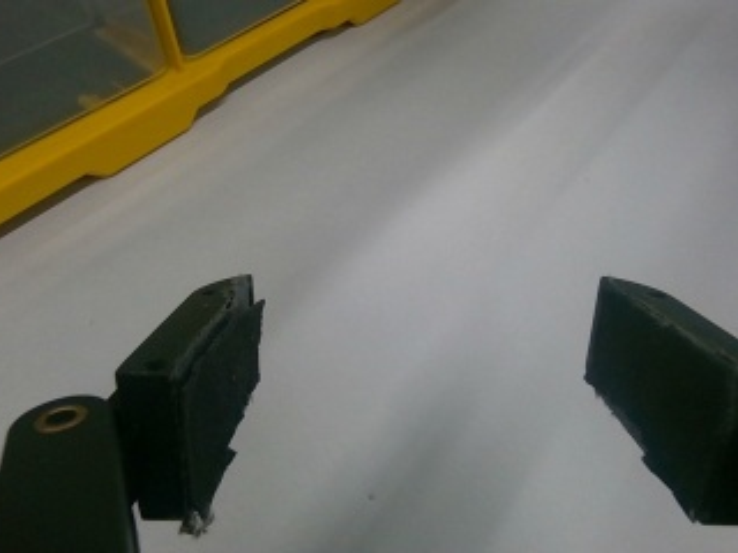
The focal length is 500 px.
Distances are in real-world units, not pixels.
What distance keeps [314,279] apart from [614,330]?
140 mm

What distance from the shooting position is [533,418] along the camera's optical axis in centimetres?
18.1

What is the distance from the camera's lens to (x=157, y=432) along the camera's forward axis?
2.64 inches

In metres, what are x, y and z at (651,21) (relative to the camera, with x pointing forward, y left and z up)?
(0.350, -0.201, 0.182)

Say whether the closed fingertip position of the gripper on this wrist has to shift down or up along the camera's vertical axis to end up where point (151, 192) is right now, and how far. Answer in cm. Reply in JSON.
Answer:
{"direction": "up", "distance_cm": 4.8}

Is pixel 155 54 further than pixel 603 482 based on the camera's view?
Yes

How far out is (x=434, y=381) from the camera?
188 mm

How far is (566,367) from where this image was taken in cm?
19.3

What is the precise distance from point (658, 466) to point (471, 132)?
0.220m

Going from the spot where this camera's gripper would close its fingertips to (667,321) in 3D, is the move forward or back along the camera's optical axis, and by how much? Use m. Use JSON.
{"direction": "back", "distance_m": 0.033}

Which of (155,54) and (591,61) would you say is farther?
(591,61)

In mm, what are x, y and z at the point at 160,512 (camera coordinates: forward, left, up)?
(70, 29, -33)

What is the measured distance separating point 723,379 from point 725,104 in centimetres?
30.3

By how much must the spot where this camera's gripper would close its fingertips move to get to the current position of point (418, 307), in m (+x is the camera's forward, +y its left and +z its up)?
(0.094, -0.008, -0.005)

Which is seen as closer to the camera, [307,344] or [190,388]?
[190,388]

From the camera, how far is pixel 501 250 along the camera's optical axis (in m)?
0.226

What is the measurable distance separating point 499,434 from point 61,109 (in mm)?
231

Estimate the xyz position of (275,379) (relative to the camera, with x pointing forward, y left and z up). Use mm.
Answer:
(188, 35, -38)

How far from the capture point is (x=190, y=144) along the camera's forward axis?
0.262 m

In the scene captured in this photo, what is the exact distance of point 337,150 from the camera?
26.1 centimetres

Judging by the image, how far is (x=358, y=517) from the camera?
0.161m

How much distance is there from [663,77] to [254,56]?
0.822ft

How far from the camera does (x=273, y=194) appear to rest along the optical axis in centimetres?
24.2

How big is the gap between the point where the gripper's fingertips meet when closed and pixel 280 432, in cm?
9.0

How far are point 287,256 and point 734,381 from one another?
0.177m

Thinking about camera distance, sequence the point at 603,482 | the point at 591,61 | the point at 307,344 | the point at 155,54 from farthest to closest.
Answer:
1. the point at 591,61
2. the point at 155,54
3. the point at 307,344
4. the point at 603,482

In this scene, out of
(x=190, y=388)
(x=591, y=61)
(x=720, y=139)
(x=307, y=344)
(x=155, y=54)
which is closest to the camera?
(x=190, y=388)
